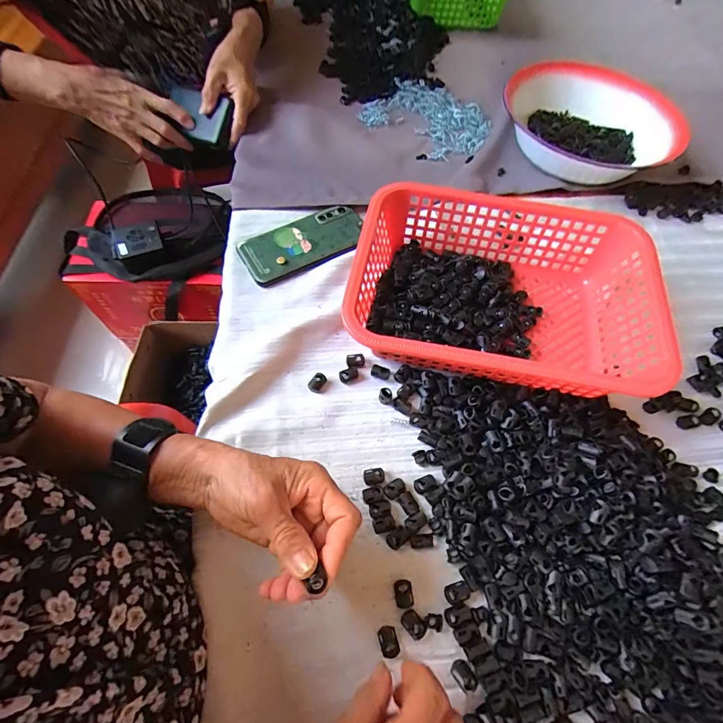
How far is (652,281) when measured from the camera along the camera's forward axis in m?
0.39

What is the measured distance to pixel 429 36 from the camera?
0.72 metres

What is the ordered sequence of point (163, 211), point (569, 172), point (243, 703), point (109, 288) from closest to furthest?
1. point (243, 703)
2. point (569, 172)
3. point (109, 288)
4. point (163, 211)

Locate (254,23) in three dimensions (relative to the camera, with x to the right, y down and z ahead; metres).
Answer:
(-0.155, -0.487, 0.560)

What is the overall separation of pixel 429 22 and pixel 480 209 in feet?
1.80

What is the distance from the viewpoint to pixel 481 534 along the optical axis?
0.34 meters

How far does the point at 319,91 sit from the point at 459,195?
33.6cm

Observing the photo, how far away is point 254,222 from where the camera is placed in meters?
0.50

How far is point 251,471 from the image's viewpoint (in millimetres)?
269

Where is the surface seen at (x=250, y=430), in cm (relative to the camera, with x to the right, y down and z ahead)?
(-10.8, 6.6, 37.8)

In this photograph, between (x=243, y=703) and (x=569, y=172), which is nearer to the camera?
(x=243, y=703)

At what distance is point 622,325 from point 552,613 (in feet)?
0.92

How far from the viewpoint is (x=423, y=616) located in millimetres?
316

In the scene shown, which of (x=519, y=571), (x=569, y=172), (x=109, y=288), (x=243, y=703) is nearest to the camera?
(x=243, y=703)

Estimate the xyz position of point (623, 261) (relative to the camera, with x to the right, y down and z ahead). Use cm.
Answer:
(29.0, -11.1, 43.3)

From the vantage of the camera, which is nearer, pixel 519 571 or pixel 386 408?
pixel 519 571

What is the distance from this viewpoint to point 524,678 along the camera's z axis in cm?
29.8

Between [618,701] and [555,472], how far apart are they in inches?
6.50

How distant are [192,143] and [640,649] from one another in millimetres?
760

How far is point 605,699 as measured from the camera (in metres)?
0.29

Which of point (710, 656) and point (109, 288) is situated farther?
point (109, 288)

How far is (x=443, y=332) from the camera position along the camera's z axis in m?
0.39

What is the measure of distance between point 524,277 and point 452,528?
0.32m
